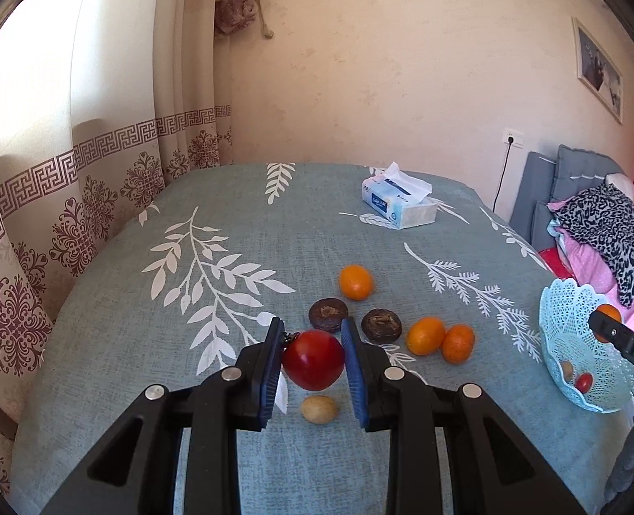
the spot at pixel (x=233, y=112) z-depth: 40 inches
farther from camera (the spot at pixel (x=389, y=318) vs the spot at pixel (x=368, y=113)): the spot at pixel (x=368, y=113)
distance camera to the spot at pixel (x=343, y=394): 8 inches
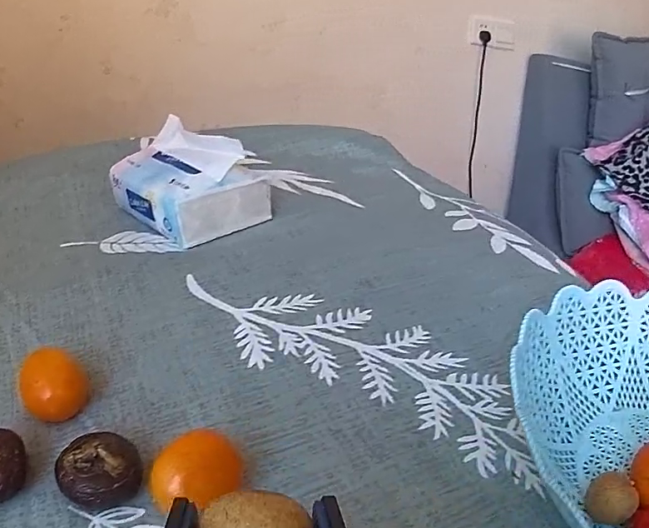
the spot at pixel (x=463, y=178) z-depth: 63 inches
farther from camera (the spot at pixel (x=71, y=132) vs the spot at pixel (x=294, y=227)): the spot at pixel (x=71, y=132)
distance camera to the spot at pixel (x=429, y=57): 54 inches
